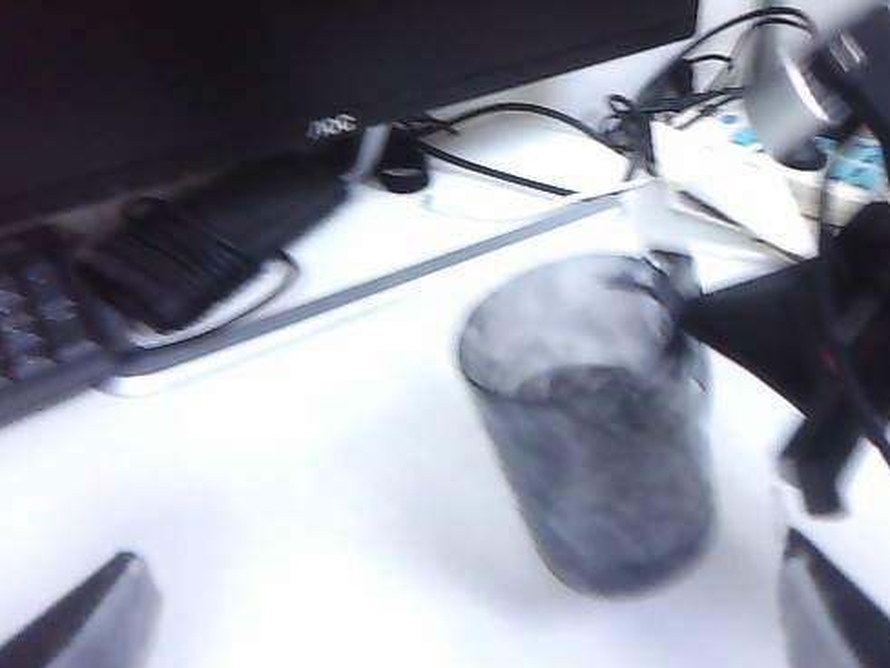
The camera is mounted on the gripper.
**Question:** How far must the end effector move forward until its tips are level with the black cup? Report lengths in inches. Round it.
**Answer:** It's 5 inches.

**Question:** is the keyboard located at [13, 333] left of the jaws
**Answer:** yes

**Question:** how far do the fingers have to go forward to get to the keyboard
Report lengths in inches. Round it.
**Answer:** 10 inches from the fingertips.

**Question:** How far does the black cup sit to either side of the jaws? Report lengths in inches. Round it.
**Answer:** Best guess: 1 inch to the right.

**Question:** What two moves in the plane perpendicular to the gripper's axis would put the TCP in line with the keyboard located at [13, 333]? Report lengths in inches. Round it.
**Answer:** Shift 10 inches left and 6 inches down.

